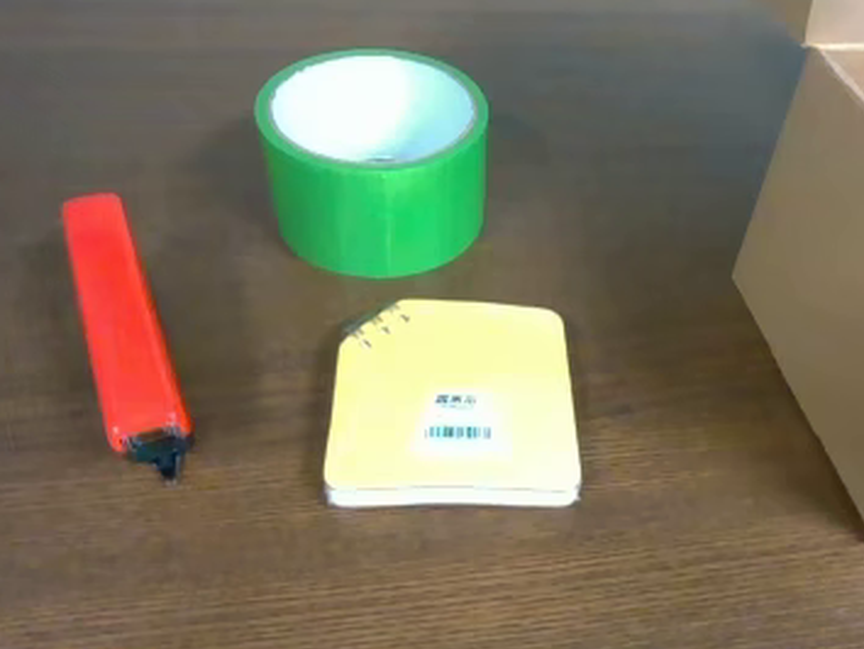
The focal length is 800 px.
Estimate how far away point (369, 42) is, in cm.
43.7
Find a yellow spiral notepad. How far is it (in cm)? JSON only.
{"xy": [450, 423], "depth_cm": 25.7}
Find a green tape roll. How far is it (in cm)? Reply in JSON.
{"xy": [369, 115], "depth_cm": 33.9}
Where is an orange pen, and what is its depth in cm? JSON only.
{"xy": [147, 423], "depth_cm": 22.8}
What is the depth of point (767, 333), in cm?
31.2
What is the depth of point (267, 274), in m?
0.314
